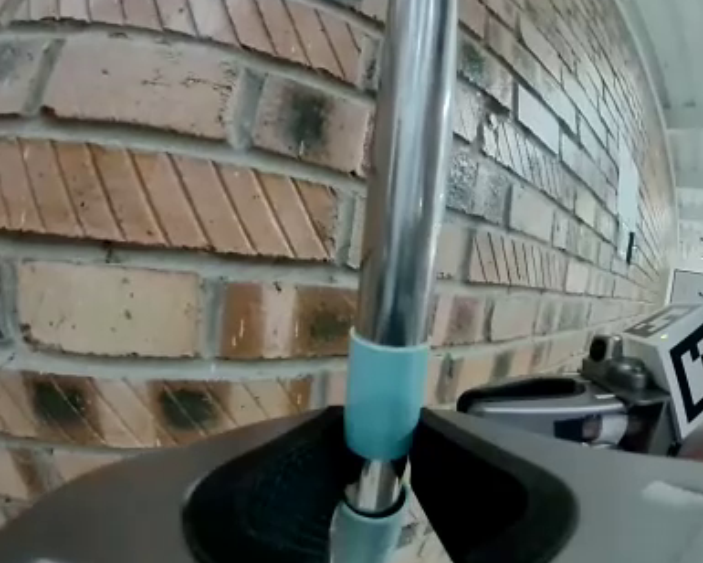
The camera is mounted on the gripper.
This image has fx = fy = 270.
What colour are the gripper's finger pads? Black
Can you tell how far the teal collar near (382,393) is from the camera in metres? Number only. 0.077
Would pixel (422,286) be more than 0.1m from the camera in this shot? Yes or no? No.
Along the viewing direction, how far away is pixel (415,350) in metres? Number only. 0.076
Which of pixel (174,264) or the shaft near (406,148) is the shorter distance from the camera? shaft near (406,148)
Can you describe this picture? A gripper with dark fingers holds a shiny metal pole with teal fittings in front of a brick wall, with another device off to the right.
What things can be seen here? A brick wall, a metal pole with teal fittings, dark gripper fingers, and a grey device beside a black and white marker.
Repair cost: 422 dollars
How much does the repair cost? The repair costs 422 dollars.
